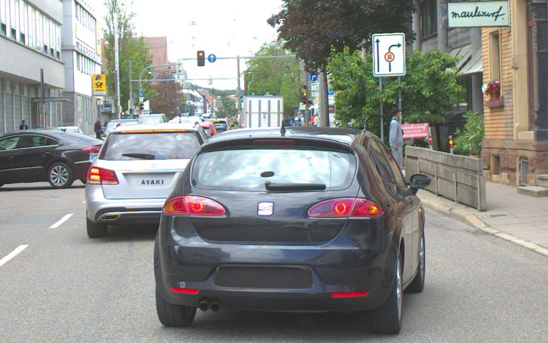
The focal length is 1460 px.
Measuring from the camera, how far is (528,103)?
27.3 meters

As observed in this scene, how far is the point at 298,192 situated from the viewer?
955 cm

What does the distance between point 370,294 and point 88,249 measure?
871cm

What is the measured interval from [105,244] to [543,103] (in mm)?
11516

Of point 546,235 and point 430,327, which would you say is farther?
point 546,235

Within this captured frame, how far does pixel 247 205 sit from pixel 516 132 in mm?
19718

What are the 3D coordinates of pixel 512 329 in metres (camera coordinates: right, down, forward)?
(1.75, 1.15, 10.79)

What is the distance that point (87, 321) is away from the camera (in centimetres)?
1097

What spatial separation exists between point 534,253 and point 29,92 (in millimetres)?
61028

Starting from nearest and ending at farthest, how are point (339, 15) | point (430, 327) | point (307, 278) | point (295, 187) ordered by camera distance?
point (307, 278)
point (295, 187)
point (430, 327)
point (339, 15)

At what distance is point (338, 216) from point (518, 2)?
752 inches

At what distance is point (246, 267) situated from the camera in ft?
31.0

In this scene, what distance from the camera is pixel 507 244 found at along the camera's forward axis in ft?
60.9

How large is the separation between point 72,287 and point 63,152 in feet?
69.5

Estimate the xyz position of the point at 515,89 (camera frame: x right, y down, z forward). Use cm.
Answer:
(471, -160, 2846)

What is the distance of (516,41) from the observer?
2824cm

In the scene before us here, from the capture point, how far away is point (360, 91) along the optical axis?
40880mm

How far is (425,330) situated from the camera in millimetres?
10620

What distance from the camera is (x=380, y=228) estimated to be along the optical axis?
9.48 m

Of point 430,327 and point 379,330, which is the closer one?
point 379,330

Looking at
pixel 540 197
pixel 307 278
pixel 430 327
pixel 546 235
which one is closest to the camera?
pixel 307 278

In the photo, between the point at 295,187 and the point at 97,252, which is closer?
the point at 295,187

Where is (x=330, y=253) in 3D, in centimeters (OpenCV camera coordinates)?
(36, 52, 937)
